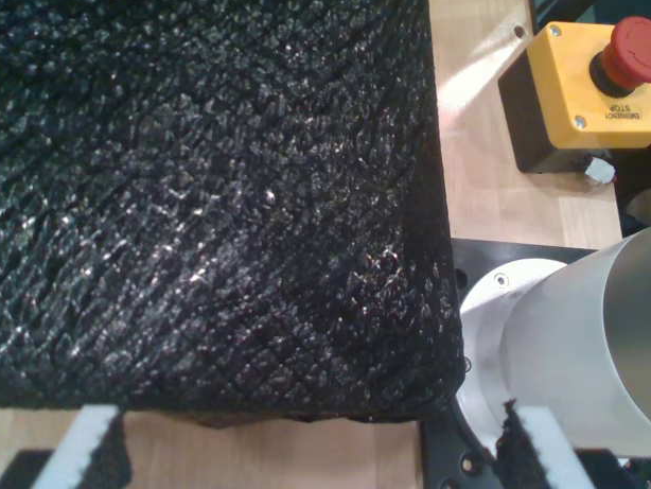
**Question:** Which object lies further away from the lens, the yellow emergency-stop box at pixel column 596, row 79 or the spot at column 225, row 175?
Options: the yellow emergency-stop box at pixel column 596, row 79 | the spot at column 225, row 175
**Answer:** the yellow emergency-stop box at pixel column 596, row 79

**Question:** Need depth of the wooden table at pixel column 490, row 157 from the camera.
Options: 1335 mm | 733 mm | 402 mm
**Answer:** 402 mm

**Question:** Where along the depth axis is the spot at column 512, row 5, counting from the camera?
Options: 443 mm | 277 mm
**Answer:** 443 mm

**Question:** please estimate depth for the spot at column 72, row 464
Options: 116 mm | 180 mm | 48 mm | 74 mm
**Answer:** 116 mm

